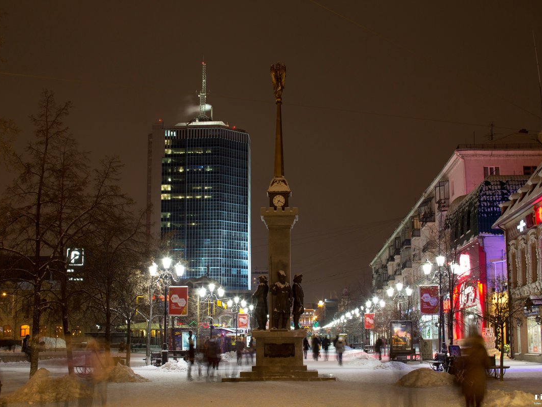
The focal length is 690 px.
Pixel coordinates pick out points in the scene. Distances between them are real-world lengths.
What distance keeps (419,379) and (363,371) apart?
11328 mm

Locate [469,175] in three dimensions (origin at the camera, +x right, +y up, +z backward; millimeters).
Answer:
(18800, 2620, -65126)

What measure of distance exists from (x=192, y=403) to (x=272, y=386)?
4686mm

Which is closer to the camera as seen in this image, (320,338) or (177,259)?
(177,259)

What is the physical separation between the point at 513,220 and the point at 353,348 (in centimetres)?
3836

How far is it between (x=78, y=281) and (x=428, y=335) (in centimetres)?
5811

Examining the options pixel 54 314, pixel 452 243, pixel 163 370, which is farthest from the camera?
pixel 452 243

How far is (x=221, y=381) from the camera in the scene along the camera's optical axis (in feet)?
80.1

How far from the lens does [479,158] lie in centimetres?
6500

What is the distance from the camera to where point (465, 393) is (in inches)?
492

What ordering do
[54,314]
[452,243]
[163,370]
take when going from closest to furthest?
[54,314]
[163,370]
[452,243]

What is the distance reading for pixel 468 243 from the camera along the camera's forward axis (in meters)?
56.9

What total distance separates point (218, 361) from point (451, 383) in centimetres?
1020

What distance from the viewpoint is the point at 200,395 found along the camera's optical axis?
19.5 metres

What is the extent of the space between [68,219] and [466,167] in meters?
48.0

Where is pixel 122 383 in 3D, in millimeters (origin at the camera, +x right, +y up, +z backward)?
(-5267, -6376, -24471)

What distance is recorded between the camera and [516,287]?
45197 mm

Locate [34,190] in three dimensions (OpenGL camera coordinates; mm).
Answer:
(-8411, 478, -24497)

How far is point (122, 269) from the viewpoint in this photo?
34.2 metres

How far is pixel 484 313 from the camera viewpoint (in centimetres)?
4015

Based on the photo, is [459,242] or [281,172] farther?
[459,242]

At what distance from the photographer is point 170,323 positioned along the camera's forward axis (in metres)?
76.1

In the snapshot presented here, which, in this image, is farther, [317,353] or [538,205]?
[317,353]
